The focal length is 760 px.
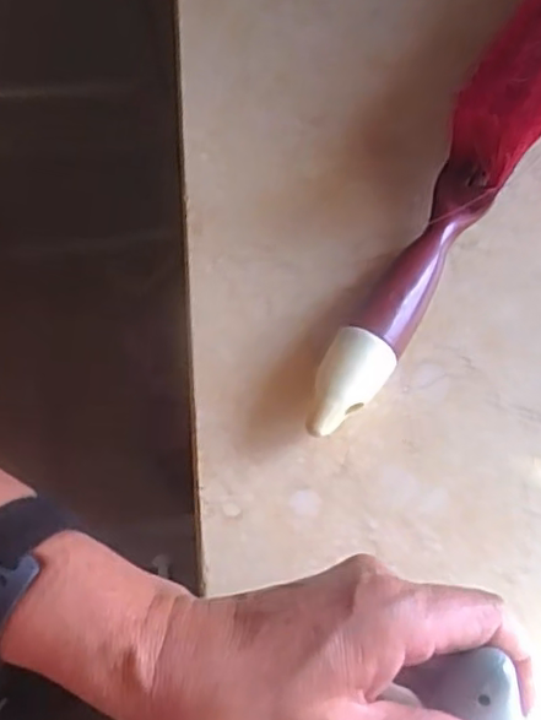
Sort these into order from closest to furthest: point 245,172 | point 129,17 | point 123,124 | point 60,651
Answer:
point 60,651 → point 245,172 → point 129,17 → point 123,124

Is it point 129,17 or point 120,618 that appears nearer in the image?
point 120,618

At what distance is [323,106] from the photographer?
0.434m

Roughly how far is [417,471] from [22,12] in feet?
2.542

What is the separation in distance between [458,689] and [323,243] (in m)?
0.233

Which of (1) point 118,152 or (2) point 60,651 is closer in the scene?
(2) point 60,651

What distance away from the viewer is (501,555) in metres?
0.344

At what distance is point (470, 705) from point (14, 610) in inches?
6.21

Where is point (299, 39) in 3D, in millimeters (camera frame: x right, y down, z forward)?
(18, -193, 453)

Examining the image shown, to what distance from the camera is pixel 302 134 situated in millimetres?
429

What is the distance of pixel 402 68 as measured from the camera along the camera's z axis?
1.456ft

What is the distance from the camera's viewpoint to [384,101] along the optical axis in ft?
1.425

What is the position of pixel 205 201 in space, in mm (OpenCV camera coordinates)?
(-35, -86, 411)

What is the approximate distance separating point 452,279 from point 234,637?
221 mm

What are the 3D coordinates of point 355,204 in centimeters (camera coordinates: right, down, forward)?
(4.7, -8.7, 41.6)

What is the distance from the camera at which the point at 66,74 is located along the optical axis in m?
0.981

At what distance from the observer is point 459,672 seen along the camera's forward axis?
264 mm

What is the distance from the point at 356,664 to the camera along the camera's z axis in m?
0.248

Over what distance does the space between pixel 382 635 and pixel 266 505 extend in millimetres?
112

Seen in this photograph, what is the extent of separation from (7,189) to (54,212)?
7.7 centimetres

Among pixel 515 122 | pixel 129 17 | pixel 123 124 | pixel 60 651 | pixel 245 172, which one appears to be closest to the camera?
pixel 60 651

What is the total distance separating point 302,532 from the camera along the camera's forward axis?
13.70 inches

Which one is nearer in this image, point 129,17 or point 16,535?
point 16,535
